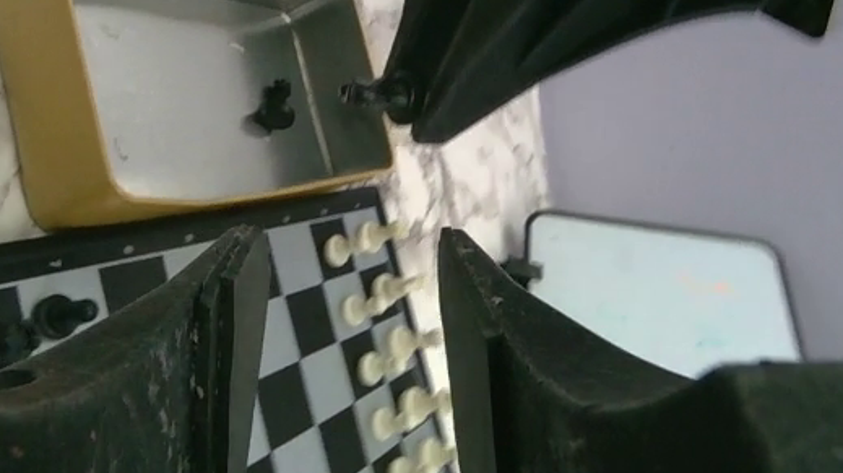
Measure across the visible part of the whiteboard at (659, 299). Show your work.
Real size ≈ 19.7 cm
Opposite edges: (533, 282), (794, 319)
Size in pixels = √((794 − 533)² + (319 − 282)²) = 264 px
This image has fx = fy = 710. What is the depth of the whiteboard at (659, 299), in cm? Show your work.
Distance from the camera = focal length × real size / size in pixels = 710 × 19.7 / 264 = 53.0 cm
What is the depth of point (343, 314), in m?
0.373
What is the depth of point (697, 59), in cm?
69.3
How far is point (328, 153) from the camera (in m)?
0.421
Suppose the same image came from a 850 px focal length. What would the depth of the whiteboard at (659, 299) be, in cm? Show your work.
Distance from the camera = focal length × real size / size in pixels = 850 × 19.7 / 264 = 63.4 cm
